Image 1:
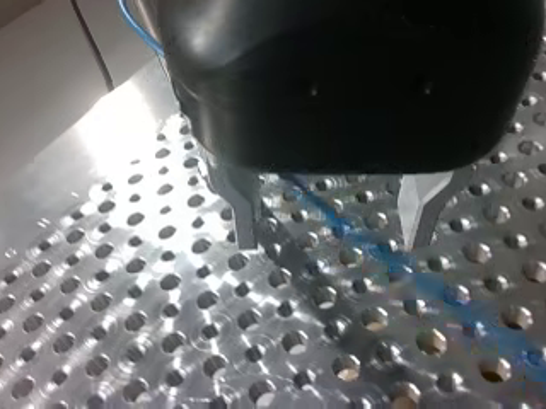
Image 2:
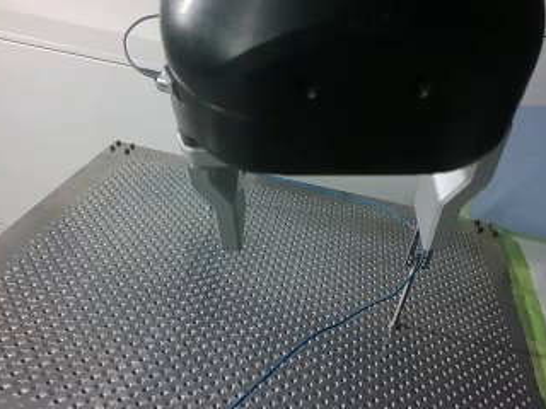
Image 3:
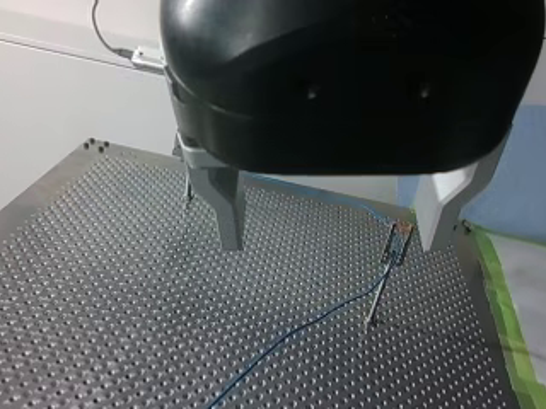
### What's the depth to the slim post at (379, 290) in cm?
72.1 cm

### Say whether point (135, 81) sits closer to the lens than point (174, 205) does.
no

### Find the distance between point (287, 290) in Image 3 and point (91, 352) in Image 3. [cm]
29.0 cm

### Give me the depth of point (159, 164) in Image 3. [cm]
106.9 cm

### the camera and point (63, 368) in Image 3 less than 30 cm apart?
no

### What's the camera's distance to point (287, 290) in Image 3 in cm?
77.9 cm

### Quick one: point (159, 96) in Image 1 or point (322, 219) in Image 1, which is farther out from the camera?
point (159, 96) in Image 1

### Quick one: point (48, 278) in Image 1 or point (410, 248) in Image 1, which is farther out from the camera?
point (48, 278) in Image 1

